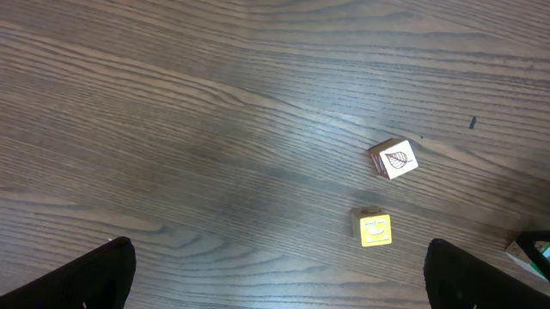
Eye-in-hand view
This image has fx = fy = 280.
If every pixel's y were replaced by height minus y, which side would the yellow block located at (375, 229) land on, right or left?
Right.
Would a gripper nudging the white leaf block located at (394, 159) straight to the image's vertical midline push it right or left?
Left.
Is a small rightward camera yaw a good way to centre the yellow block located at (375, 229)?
Yes.
